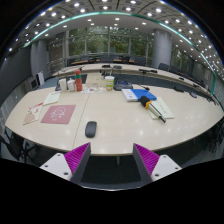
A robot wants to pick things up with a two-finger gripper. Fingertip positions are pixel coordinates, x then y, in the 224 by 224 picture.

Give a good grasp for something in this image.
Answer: [[84, 129], [98, 129]]

